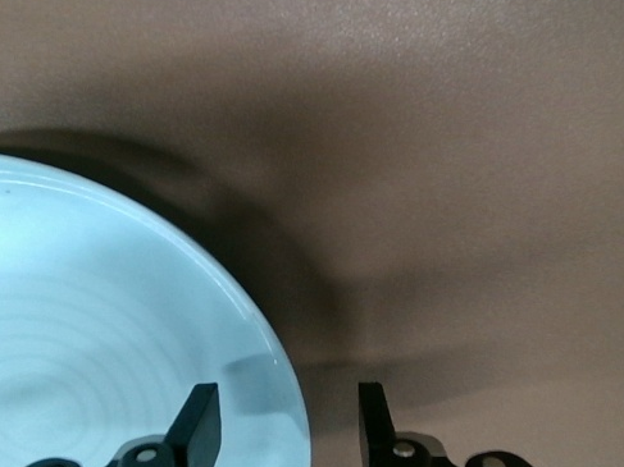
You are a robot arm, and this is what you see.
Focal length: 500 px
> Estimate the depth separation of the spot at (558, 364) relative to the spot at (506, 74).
The spot at (558, 364) is farther by 2.6 cm.
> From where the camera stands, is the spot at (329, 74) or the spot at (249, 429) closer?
It looks like the spot at (329, 74) is nearer.
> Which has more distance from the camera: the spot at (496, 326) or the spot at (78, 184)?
Farther: the spot at (496, 326)
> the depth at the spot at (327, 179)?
14.1 cm, roughly.
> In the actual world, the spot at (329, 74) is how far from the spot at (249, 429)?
It comes to 11.4 cm.
